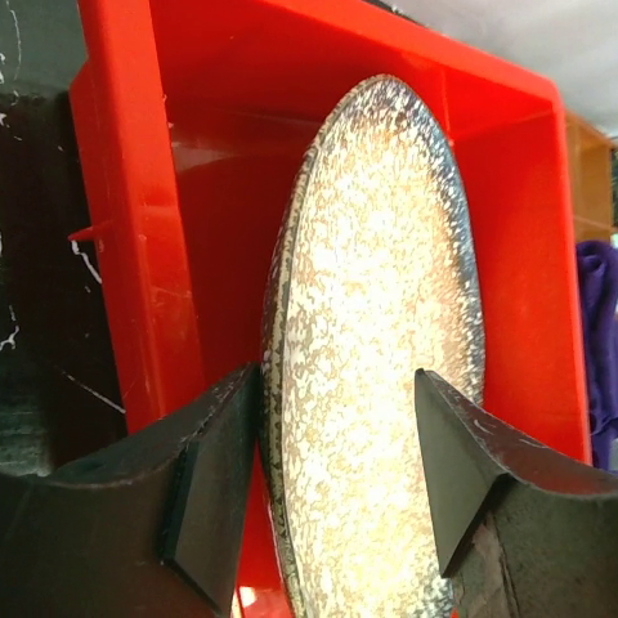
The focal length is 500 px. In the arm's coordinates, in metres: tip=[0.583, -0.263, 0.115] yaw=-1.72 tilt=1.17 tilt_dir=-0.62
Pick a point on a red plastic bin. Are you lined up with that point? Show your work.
Red plastic bin: pixel (201, 97)
Where the gripper would land, going straight down: (305, 377)
Error right in the image: about -0.006 m
Error up in the image: about 0.114 m
Image right, in the arm's axes = (cos(yaw), sin(yaw)) = (cos(-1.72), sin(-1.72)) = (-0.149, -0.989)
Image up, in the arm's axes = (-sin(yaw), cos(yaw)) = (0.989, -0.149)
Move = error right * image right + error up * image up = -0.006 * (-0.149, -0.989) + 0.114 * (0.989, -0.149) = (0.114, -0.011) m
Target = tip + move = (0.583, -0.263) + (0.114, -0.011) = (0.697, -0.274) m
Distance to move = sqrt(0.114^2 + (-0.011)^2) = 0.115 m
Lined up (within 0.02 m)? 0.115 >= 0.02, so no
